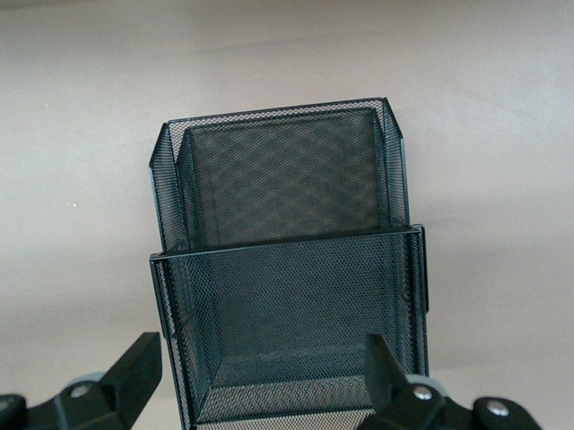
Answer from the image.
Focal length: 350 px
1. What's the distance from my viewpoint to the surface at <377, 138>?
44.0 cm
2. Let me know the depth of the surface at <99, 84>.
44.5 cm
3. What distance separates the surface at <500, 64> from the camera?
43.1 cm
